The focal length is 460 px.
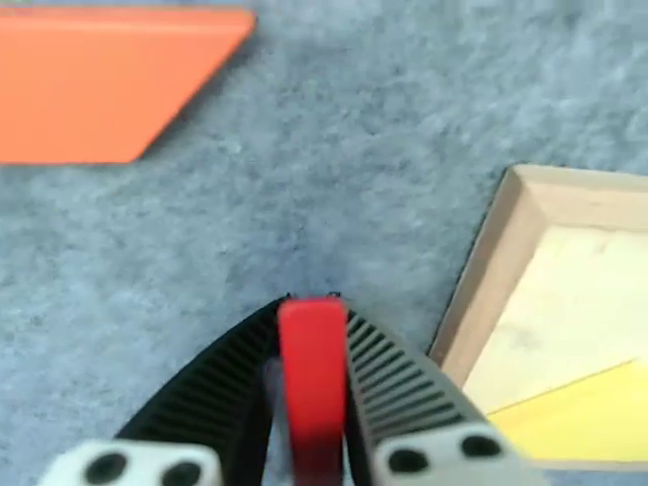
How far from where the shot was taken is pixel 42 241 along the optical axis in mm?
107

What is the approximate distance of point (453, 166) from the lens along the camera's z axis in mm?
98

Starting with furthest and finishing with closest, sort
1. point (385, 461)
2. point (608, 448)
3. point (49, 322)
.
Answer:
point (608, 448)
point (49, 322)
point (385, 461)

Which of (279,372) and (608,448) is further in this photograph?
(608,448)

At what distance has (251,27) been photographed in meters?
0.07

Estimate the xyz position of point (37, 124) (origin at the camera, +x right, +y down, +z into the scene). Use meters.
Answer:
(-0.049, -0.020, 0.079)

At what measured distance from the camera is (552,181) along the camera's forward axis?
3.66 inches

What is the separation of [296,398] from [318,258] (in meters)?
0.04

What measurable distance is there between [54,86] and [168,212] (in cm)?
3.5

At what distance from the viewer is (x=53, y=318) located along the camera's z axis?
0.404 ft

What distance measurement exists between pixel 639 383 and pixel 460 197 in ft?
0.31

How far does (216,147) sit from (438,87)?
45 mm

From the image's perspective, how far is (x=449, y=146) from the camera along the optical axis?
9.5 cm

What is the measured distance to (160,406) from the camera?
0.287 feet

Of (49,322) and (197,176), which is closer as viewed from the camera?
(197,176)

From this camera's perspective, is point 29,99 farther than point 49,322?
No

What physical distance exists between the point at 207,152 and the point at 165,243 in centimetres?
2.7

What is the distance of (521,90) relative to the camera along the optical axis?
0.288 feet

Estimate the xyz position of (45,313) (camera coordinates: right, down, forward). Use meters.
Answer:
(-0.074, 0.019, 0.122)

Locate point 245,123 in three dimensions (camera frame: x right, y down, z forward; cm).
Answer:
(-1.5, -2.4, 9.0)

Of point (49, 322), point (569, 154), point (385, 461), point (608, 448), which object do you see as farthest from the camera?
point (608, 448)

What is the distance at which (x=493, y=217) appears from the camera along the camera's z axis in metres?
0.10

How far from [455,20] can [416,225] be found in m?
0.04
